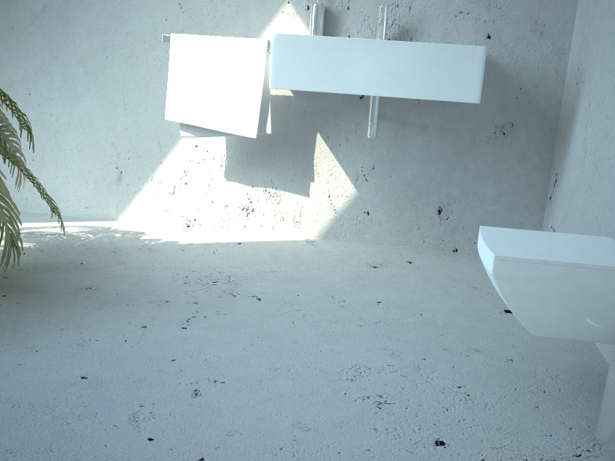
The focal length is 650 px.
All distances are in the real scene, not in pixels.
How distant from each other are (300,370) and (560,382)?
71 cm

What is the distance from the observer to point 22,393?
1.57 meters

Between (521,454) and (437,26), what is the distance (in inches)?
74.0

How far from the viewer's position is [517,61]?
2.71 metres

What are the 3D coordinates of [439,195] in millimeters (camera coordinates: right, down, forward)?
(592, -158, 2899)

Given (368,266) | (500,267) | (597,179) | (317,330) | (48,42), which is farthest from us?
(48,42)

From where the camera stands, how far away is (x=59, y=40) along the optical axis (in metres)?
2.97

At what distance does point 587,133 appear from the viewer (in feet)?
7.62

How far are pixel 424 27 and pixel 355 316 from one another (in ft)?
4.36

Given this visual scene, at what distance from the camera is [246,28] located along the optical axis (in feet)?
9.31

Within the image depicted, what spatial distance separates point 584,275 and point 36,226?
239 cm

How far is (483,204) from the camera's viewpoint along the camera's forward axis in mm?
2881

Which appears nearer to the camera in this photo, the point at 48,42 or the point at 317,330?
the point at 317,330

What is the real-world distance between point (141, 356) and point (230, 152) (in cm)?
140

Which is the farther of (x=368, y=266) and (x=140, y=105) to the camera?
(x=140, y=105)

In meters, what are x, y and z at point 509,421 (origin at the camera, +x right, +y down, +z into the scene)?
(0.49, 0.46, 1.55)

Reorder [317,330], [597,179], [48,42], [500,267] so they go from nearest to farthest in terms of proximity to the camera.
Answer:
1. [500,267]
2. [317,330]
3. [597,179]
4. [48,42]

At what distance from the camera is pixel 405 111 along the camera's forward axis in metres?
2.83

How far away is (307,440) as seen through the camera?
1.43 m

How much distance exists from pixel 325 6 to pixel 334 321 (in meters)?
1.42

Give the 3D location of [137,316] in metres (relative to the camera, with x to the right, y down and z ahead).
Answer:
(-0.53, 0.27, 2.05)

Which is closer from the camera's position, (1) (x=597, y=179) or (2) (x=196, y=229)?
(1) (x=597, y=179)

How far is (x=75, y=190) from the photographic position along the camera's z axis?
314 cm
